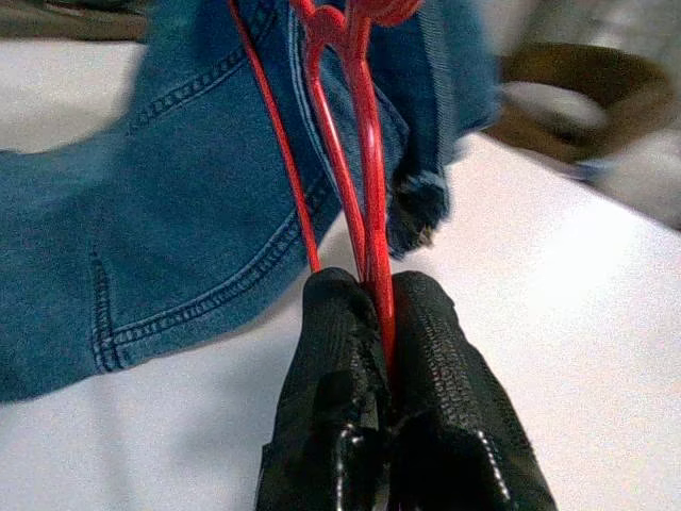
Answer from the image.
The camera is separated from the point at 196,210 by 8.8 inches.
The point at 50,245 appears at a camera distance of 9.3 inches.
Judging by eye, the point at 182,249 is 8.9 inches from the camera.
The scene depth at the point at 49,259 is 9.1 inches.
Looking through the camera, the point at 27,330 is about 8.0 inches away.
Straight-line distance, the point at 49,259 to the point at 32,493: 4.7 inches.
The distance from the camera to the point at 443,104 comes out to 7.5 inches.
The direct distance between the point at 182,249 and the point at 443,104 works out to 5.8 inches.
